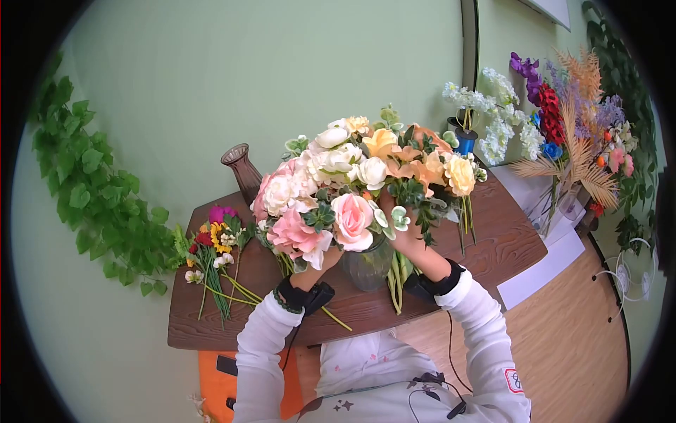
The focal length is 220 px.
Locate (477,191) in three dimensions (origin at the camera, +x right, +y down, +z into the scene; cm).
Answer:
(42.6, -9.3, 58.1)

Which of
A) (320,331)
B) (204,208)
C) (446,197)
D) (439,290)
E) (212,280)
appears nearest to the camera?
(446,197)

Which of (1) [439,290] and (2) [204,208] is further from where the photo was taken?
(2) [204,208]

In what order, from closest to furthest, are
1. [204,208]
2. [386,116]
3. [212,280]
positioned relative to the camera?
[386,116], [212,280], [204,208]

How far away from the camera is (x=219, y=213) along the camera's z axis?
603 mm

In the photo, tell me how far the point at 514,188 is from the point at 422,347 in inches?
36.43

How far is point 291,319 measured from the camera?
1.053ft

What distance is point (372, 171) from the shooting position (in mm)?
223

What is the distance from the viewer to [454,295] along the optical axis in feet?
0.92

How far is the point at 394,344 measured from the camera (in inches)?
21.76

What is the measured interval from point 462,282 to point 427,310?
156 mm

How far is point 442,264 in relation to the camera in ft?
0.95

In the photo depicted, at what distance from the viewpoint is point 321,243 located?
208 millimetres

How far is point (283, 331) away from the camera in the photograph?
325 millimetres

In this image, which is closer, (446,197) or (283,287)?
(446,197)

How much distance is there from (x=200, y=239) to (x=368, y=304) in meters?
0.53

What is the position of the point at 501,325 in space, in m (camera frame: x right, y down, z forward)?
(0.263, 0.171, 0.253)

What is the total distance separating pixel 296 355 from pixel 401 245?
3.549 feet

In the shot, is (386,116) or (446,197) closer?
(446,197)

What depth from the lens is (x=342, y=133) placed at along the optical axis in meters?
0.24

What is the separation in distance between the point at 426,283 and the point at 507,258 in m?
0.32

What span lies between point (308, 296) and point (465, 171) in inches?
11.99

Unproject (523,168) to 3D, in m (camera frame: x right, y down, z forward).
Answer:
(0.703, -0.204, 0.596)
